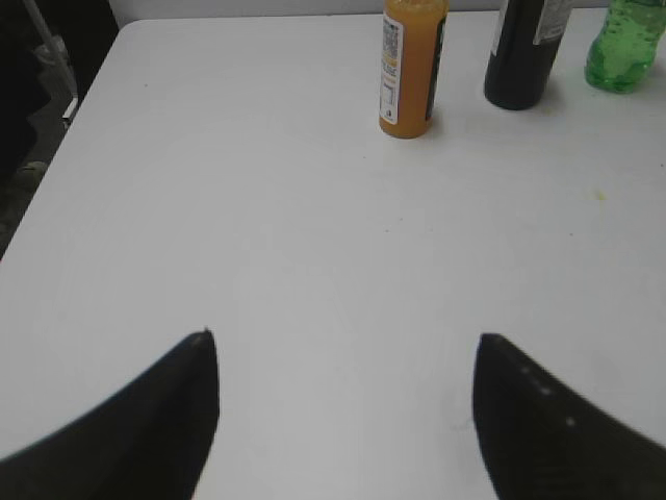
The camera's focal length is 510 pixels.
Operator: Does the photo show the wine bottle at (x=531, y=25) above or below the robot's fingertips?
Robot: above
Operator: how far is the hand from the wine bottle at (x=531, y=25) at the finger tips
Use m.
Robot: 0.429 m
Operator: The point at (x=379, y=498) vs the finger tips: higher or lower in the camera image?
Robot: lower
